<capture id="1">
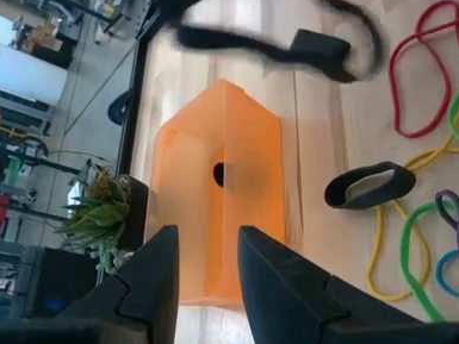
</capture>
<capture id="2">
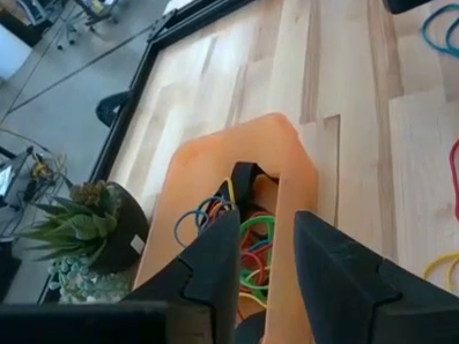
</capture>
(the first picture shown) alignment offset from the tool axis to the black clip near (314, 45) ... Right 10.4 centimeters and up 4.7 centimeters
